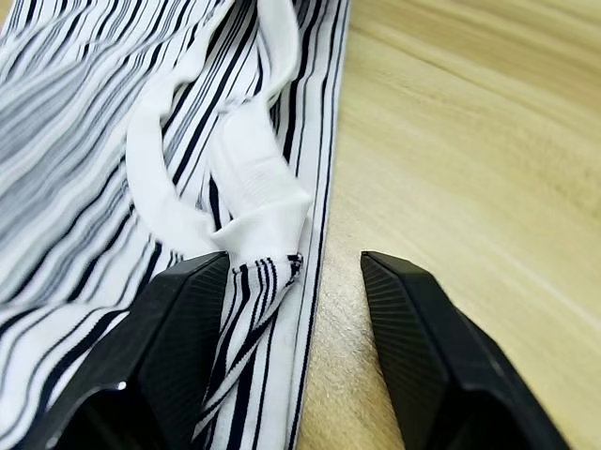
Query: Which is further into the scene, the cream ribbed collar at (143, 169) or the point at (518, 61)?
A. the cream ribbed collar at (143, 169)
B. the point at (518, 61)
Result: B
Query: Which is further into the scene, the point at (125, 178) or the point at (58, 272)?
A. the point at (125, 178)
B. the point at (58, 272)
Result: A
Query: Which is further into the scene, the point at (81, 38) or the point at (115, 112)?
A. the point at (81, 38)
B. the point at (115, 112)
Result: A
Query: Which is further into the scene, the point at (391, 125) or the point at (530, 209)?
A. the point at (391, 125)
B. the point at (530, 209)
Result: A
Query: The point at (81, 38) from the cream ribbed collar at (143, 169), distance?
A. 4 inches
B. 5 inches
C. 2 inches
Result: B
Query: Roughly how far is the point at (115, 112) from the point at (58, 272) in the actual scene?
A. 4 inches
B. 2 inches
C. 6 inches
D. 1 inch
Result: A
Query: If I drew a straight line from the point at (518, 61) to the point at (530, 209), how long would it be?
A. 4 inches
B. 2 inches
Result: A
